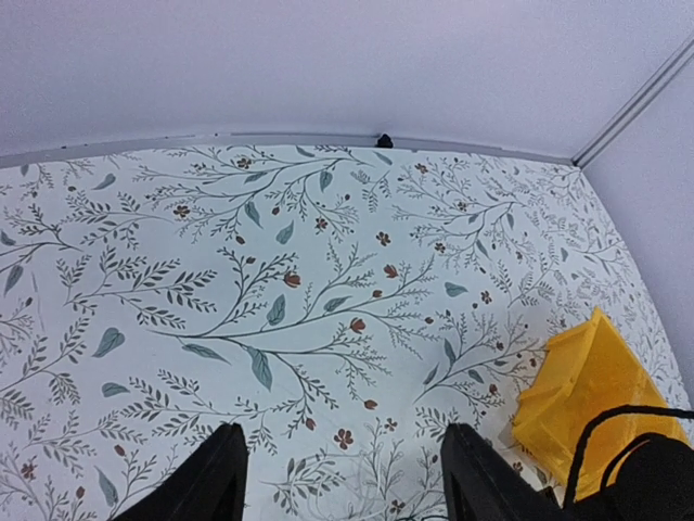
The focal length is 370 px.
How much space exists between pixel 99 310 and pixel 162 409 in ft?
0.32

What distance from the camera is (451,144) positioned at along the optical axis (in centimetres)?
56.1

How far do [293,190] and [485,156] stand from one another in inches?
13.78

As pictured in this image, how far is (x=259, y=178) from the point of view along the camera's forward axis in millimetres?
387

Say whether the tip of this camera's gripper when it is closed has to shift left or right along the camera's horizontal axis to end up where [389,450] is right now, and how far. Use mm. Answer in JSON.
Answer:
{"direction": "right", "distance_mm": 40}

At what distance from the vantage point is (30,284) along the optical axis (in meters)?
0.24

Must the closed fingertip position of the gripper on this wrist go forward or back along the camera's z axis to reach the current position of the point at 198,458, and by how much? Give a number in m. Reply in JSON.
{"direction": "back", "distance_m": 0.022}

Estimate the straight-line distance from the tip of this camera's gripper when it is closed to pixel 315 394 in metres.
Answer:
0.21

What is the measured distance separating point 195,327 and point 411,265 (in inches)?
9.08

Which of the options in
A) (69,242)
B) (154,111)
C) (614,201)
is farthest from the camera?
(614,201)

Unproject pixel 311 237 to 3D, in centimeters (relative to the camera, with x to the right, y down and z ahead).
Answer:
(-3.2, -1.8, 37.1)

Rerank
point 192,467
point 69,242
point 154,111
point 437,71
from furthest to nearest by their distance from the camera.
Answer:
point 437,71
point 154,111
point 69,242
point 192,467

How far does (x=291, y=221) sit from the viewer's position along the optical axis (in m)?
0.37

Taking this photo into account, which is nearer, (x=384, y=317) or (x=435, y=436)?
(x=435, y=436)

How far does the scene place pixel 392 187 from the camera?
448 millimetres

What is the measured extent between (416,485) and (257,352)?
0.18 meters

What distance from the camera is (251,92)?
0.38 m

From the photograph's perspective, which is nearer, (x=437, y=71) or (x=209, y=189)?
(x=209, y=189)

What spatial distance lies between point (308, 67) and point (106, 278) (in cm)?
30.0

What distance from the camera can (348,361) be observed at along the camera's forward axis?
1.048 ft

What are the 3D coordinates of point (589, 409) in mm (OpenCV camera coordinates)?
(316, 198, 375)

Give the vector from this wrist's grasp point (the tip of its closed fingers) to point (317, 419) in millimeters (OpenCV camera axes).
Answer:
(-22, 84, 191)

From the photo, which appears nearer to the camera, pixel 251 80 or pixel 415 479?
pixel 415 479

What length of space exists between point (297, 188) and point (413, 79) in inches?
8.24

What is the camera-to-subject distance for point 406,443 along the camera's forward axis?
11.69 inches

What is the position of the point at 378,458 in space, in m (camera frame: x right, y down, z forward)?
(0.030, 0.173, 0.283)

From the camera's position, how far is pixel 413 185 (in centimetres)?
46.4
